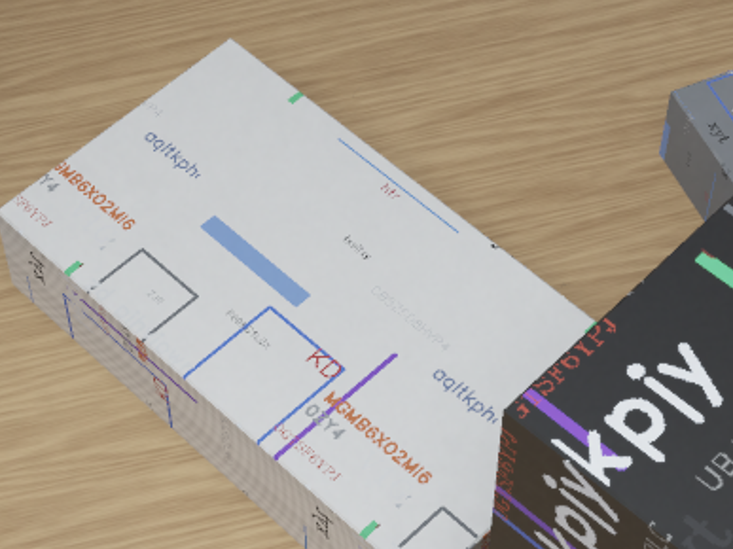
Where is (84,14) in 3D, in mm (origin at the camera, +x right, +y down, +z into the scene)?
(-93, -86, 692)

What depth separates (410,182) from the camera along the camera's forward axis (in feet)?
1.982

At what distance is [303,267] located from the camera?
587mm

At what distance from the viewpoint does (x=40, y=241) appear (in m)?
0.592

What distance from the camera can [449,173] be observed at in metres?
0.654

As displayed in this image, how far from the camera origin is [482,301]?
0.580 meters

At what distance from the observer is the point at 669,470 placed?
0.404 meters

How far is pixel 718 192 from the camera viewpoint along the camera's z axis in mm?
625

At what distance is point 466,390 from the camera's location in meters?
0.564

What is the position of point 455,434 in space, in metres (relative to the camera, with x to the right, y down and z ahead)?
(0.023, 0.042, 0.556)
